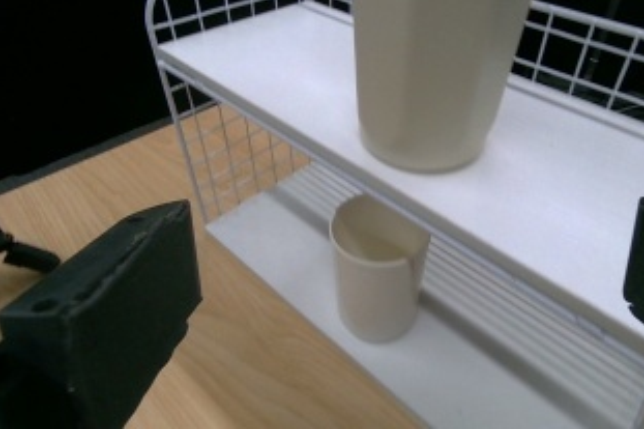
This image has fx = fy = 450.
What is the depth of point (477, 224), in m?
0.205
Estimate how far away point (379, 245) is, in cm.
36.2
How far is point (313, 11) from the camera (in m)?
0.395
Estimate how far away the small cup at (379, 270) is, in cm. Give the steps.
Real size ~ 6.3 cm
Edge pixels: (334, 262), (422, 278)
Size in pixels = sqrt((422 - 334)**2 + (278 - 262)**2) = 89 px
Distance = focal length * real size / size in pixels = 450 * 6.3 / 89 = 31.9 cm
